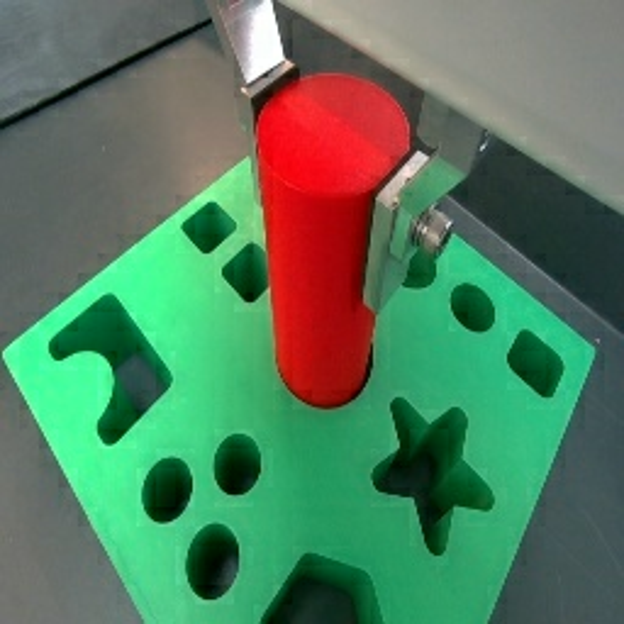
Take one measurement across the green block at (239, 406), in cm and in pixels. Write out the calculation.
True size ≈ 25.9 cm
Edge pixels: (28, 332), (532, 509)
Size in the image = sqrt((532 - 28)^2 + (509 - 332)^2) = 534 px
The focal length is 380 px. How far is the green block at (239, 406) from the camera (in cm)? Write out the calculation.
Depth = focal length * true size / size in the image = 380 * 25.9 / 534 = 18.4 cm
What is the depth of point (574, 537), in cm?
21.9
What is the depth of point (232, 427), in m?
0.182
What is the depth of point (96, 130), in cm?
35.0
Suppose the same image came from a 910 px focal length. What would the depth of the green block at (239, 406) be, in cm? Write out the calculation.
Depth = focal length * true size / size in the image = 910 * 25.9 / 534 = 44.1 cm
